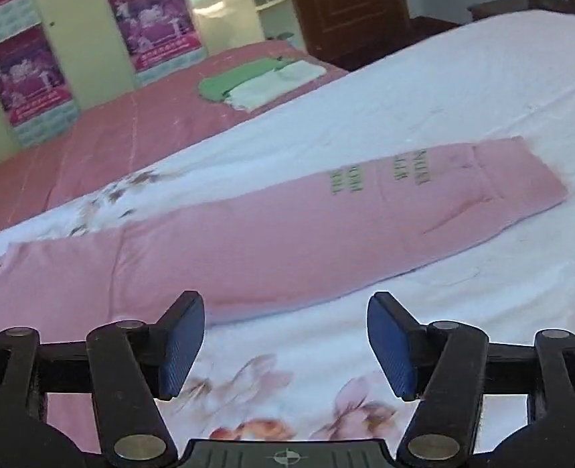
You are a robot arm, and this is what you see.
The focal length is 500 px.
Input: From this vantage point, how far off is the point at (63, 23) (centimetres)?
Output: 214.1 cm
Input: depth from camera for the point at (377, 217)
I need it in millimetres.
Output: 395 mm
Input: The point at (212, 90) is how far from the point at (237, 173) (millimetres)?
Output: 1149 mm
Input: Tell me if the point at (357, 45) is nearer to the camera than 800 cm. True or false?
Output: true
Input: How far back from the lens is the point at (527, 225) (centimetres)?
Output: 33.7 cm
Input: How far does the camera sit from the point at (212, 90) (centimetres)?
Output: 159.1 cm
